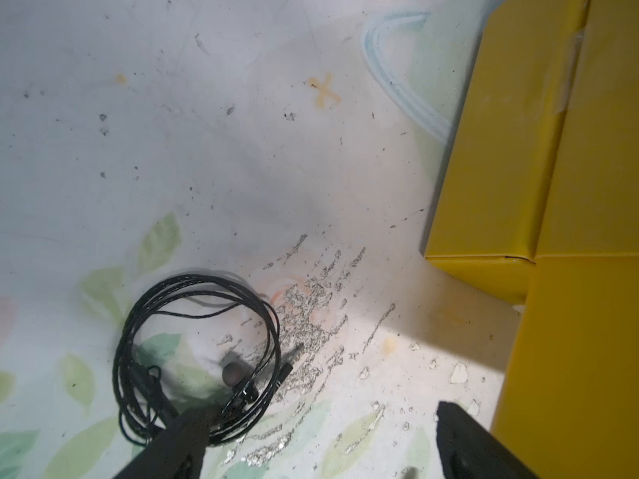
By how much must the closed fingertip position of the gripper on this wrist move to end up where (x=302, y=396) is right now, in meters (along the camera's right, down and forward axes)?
(-0.012, 0.038, 0.075)

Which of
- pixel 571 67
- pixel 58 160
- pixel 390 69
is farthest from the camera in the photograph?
pixel 390 69

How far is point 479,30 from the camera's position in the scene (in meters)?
0.242

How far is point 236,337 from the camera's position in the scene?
0.154m

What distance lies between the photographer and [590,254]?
11.2 centimetres

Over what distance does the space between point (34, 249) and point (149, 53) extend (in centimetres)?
10.5

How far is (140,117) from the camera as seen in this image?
14.2 centimetres

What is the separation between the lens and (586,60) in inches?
5.71

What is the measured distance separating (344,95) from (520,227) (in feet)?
0.433

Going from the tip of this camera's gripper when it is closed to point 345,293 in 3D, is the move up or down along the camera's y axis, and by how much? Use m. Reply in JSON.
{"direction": "up", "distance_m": 0.021}

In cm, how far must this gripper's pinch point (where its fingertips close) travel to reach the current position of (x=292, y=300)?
8.0

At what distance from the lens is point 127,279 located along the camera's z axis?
135mm

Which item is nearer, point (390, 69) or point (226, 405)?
point (226, 405)

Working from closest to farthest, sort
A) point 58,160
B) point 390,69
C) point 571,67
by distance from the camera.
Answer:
1. point 58,160
2. point 571,67
3. point 390,69

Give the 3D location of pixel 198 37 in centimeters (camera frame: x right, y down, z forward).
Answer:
(-6.6, -10.3, 15.5)

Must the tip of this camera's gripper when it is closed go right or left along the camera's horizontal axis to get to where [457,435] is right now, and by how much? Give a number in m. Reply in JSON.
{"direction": "right", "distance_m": 0.040}

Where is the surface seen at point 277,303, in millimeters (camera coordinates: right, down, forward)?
(-26, 38, 164)

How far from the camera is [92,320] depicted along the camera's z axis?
5.08 inches

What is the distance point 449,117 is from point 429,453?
9.93 inches

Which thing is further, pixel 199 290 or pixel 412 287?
pixel 412 287

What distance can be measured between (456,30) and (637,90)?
0.151 m

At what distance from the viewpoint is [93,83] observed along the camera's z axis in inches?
5.34

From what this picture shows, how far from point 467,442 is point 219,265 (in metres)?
0.133

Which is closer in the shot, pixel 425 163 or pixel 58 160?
pixel 58 160

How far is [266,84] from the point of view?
0.551ft

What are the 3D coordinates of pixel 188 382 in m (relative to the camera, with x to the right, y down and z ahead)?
(-0.071, 0.073, 0.143)

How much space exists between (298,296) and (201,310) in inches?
2.20
